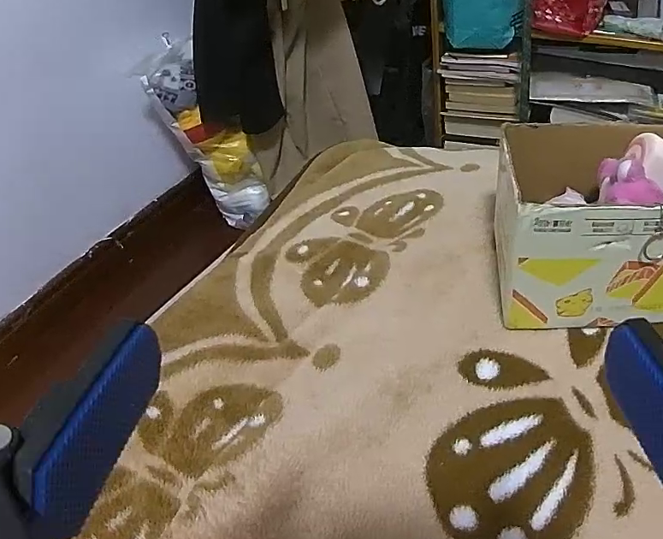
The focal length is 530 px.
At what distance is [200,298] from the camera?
1.624 ft

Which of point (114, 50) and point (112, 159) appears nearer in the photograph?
point (114, 50)

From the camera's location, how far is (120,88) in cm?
110.2

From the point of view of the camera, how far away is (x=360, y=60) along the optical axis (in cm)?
116.8

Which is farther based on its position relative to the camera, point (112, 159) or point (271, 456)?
point (112, 159)

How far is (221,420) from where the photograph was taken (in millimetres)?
383

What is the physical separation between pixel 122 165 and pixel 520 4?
97.6 centimetres

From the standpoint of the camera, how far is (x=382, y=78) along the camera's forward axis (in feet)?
3.98

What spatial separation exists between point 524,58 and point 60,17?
972 millimetres

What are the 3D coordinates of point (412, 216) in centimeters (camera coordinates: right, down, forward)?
(8.3, -5.4, 53.4)

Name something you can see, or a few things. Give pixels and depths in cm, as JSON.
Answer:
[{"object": "blanket", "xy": [358, 435], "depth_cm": 34.1}]

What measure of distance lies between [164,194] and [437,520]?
120.7cm

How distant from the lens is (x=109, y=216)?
120.9cm

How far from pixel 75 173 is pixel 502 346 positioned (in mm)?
1033

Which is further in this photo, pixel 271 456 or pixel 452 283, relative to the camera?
pixel 452 283

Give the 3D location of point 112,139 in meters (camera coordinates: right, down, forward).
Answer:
(-0.519, -0.284, 1.138)

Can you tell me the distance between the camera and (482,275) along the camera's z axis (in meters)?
0.44

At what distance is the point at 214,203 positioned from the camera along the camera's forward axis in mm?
1454
